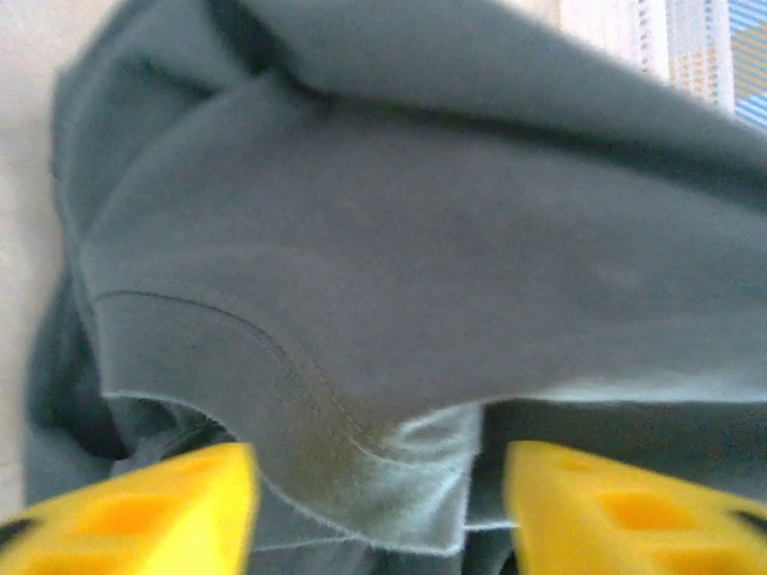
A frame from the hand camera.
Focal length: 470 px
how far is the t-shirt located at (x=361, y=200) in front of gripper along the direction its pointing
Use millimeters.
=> 36
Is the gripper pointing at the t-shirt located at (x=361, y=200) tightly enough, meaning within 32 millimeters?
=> no
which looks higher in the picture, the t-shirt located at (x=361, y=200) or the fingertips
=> the t-shirt located at (x=361, y=200)
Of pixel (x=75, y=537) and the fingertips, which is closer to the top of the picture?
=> the fingertips
